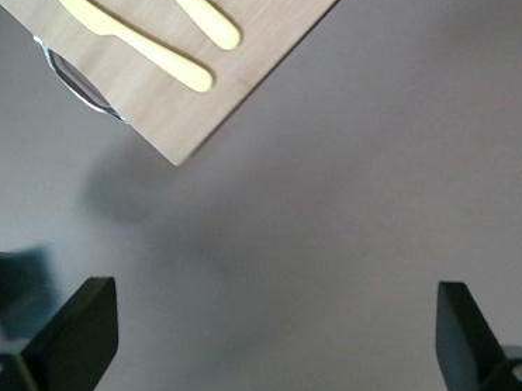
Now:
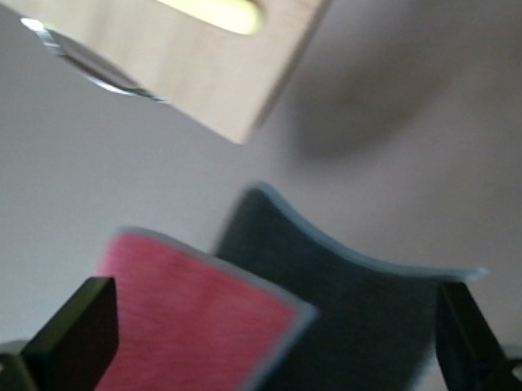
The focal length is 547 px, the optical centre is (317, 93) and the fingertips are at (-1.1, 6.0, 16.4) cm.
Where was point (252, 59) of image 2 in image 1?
[199, 109]
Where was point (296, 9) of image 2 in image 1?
[238, 83]
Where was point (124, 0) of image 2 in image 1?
[116, 46]
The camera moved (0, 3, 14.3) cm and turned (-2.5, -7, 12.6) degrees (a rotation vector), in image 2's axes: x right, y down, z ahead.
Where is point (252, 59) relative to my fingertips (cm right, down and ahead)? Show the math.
Same point in image 1: (199, 109)
Lens distortion: small
Without the rotation = (199, 109) rotated by (2.5, 7, -12.6) degrees = (271, 103)
Disparity in y = 103 − 59 = 44 px
Pixels from centre = 103 − 93 = 10 px
Depth = (focal length × move down − pixels from centre × move ahead) / disparity = (547 × 3 − 10 × 14.3) / 44 = (1641 − 143) / 44 = 1498 / 44 = 34.0 cm
Right of the camera = (x − centre x) × depth / focal length = (252 − 317) × 34.0 / 547 = -4.0 cm
Down from the camera = (y − centre y) × depth / focal length = (59 − 93) × 34.0 / 547 = -2.1 cm
Offset = (right, down, depth) − fingertips = (-4.0, -2.1, 34.0) − (-1.1, 6.0, 16.4) = (-2.9, -8.1, 17.6) cm
Between the fingers? no
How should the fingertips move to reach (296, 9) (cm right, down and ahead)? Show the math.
Same point in image 1: (238, 83)
Lens distortion: small
Without the rotation = (238, 83) rotated by (2.5, 7, -12.6) degrees = (302, 70)
Disparity in y = 70 − 9 = 61 px
Pixels from centre = 70 − 93 = -23 px
Depth = (focal length × move down − pixels from centre × move ahead) / disparity = (547 × 3 − (-23) × 14.3) / 61 = (1641 − (-328.9)) / 61 = 1969.9 / 61 = 32.3 cm
Right of the camera = (x − centre x) × depth / focal length = (296 − 317) × 32.3 / 547 = -1.2 cm
Down from the camera = (y − centre y) × depth / focal length = (9 − 93) × 32.3 / 547 = -5.0 cm
Offset = (right, down, depth) − fingertips = (-1.2, -5.0, 32.3) − (-1.1, 6.0, 16.4) = (-0.1, -11.0, 15.9) cm
Between the fingers? no
